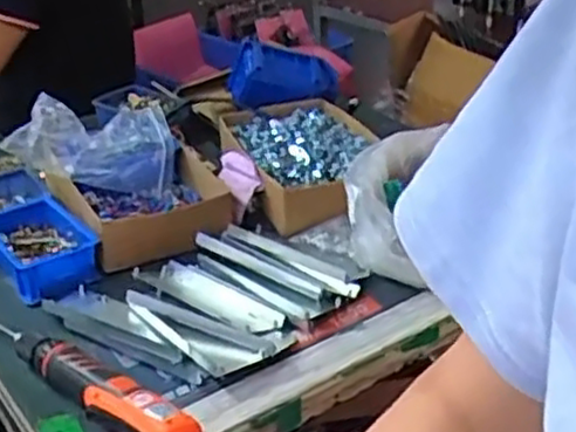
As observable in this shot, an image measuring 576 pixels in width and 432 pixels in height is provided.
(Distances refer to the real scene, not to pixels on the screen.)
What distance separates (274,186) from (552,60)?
769 millimetres

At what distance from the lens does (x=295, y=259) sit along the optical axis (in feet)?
3.226

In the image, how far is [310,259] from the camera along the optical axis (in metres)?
0.992

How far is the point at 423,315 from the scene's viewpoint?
0.910 m

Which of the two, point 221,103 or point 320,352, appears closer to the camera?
point 320,352

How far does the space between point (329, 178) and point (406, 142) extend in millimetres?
110

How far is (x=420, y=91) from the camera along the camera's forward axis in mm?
1592

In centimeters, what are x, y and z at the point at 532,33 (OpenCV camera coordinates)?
(8.9, -6.7, 29.9)

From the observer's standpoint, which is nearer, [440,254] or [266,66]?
[440,254]

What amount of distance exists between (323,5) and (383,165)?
1918 millimetres

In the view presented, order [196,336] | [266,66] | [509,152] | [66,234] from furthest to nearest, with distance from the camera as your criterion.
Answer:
[266,66] > [66,234] > [196,336] > [509,152]

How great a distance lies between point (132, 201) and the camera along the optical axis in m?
1.100

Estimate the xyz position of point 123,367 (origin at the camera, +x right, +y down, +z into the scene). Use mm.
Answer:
(-166, 152, 846)

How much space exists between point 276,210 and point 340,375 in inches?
10.79

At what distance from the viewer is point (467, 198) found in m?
0.333

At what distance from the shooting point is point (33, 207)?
1.041 metres

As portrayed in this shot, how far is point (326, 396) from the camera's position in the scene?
2.727 feet

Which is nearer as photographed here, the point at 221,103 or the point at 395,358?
the point at 395,358

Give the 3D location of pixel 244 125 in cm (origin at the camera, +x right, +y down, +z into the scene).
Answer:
(-6.4, -13.2, 121.4)

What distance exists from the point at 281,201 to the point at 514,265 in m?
0.738

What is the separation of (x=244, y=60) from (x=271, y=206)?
0.959 feet

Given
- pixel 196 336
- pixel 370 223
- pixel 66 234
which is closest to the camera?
pixel 196 336

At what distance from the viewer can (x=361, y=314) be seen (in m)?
0.920
